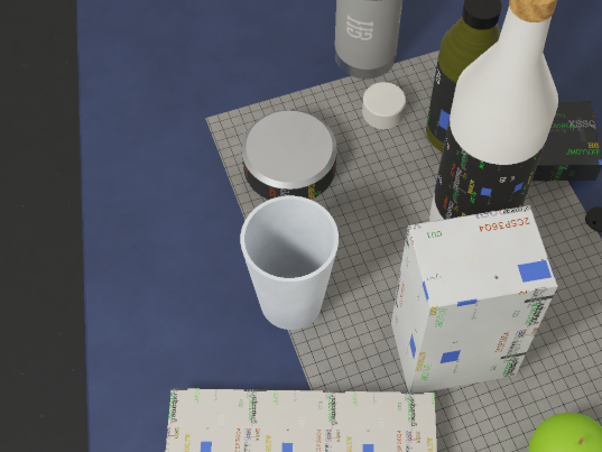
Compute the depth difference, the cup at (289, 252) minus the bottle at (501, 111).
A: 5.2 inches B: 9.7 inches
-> A
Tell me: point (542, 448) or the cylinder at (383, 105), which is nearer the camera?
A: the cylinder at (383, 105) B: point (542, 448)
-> B
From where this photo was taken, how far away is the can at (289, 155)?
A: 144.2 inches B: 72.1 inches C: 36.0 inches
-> C
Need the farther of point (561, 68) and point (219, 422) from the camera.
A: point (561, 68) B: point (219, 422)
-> A
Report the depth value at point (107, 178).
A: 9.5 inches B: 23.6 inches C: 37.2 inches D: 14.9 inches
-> C
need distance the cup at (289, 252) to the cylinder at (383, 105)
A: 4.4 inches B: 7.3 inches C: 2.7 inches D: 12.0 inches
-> B
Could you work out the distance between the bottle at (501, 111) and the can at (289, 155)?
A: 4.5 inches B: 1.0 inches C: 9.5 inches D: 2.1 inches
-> C
